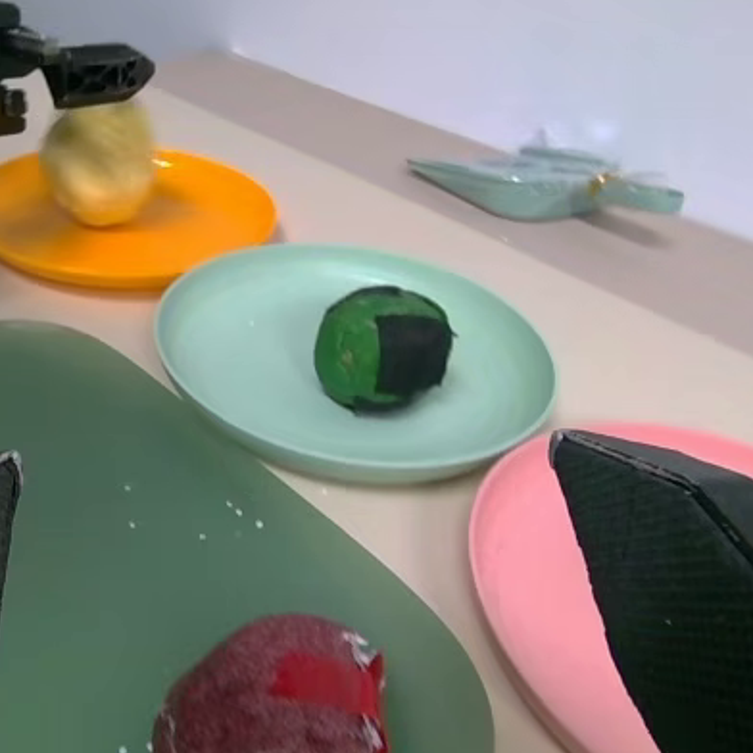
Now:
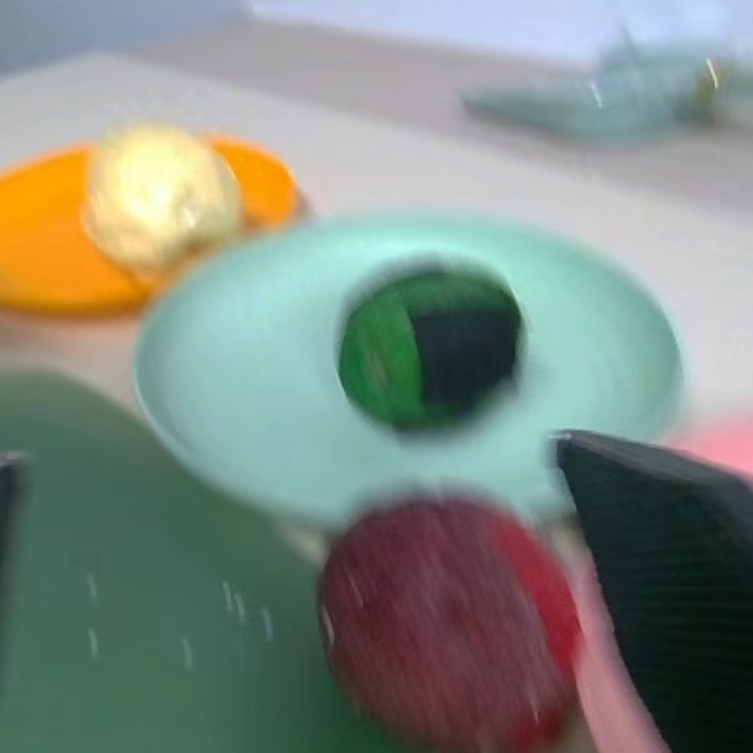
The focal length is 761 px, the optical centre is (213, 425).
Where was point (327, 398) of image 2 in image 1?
[298, 376]
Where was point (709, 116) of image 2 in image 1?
[595, 209]
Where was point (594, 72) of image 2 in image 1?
[514, 161]
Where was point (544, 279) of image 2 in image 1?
[466, 315]
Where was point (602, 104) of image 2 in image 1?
[517, 188]
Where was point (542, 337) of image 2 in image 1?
[461, 358]
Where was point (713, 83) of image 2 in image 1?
[600, 185]
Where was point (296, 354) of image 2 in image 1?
[275, 344]
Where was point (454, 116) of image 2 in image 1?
[401, 175]
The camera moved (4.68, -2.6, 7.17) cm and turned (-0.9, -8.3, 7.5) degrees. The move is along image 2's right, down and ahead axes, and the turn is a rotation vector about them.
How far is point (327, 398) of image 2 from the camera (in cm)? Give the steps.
Match in image 1: (298, 376)
Lens distortion: small
With the camera's turn undone = (298, 376) rotated by (0.9, 8.3, -7.5) degrees = (404, 344)
Disparity in x = 404 - 327 = 77 px
Pixels from centre = 404 - 213 = 191 px
Depth = (focal length * move right - pixels from centre * move ahead) / disparity = (761 * 4.68 - 191 * 7.17) / 77 = (3561.48 - 1369.47) / 77 = 2192.01 / 77 = 28.5 cm
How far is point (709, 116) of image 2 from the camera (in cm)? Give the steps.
Match in image 1: (595, 209)
Lens distortion: too large to triangulate
Depth ≈ 45.8 cm
